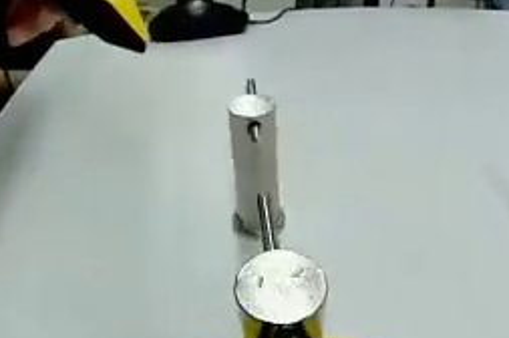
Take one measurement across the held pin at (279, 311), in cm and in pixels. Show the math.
Physical size ≈ 1.8 cm
Endpoints: (240, 308), (321, 315)
Size in the image = √((321 − 240)² + (315 − 308)²) = 81 px
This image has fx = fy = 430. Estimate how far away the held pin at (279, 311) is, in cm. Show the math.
Distance = focal length × physical size ÷ size in the image = 430 × 1.8 ÷ 81 = 9.6 cm
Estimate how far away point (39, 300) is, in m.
0.164
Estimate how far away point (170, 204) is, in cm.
21.8
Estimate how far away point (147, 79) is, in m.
0.354
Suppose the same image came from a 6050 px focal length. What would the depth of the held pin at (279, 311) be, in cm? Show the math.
Distance = focal length × physical size ÷ size in the image = 6050 × 1.8 ÷ 81 = 134.4 cm
